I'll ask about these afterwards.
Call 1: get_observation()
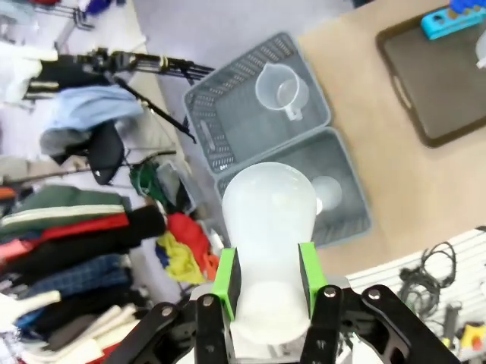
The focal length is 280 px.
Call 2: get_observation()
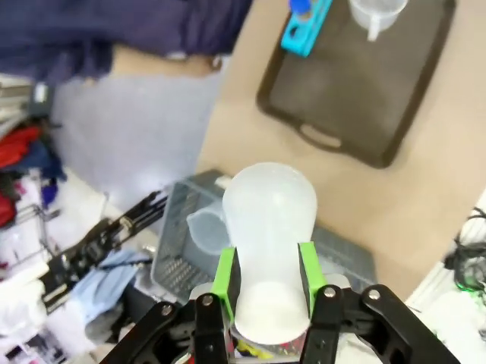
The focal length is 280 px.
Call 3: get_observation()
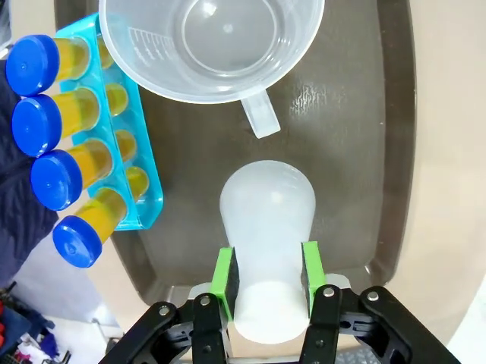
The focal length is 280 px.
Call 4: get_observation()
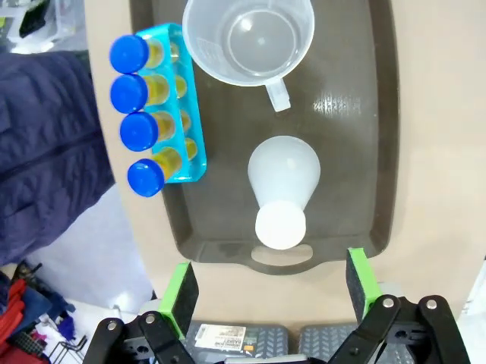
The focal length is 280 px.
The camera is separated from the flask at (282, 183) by twenty-three centimetres.
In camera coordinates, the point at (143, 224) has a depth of forty centimetres.
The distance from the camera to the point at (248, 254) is thirty-seven centimetres.
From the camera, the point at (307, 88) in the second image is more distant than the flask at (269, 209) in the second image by thirty-one centimetres.
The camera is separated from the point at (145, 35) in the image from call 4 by twenty-four centimetres.
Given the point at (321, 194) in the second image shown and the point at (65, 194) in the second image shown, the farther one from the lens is the point at (65, 194) in the second image shown.
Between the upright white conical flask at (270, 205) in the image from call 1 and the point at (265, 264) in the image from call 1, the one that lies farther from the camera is the upright white conical flask at (270, 205) in the image from call 1.
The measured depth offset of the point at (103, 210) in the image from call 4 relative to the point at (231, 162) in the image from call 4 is one hundred twenty-four centimetres.
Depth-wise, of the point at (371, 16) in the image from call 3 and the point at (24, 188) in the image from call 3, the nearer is the point at (371, 16) in the image from call 3.
